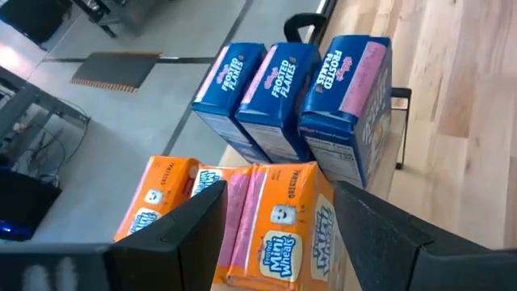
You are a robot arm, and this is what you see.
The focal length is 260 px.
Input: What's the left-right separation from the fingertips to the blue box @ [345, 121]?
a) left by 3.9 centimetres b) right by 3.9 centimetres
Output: b
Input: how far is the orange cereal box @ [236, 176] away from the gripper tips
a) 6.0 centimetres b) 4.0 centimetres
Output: a
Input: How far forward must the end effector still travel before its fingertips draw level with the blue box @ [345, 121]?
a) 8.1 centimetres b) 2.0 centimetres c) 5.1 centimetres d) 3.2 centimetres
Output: c
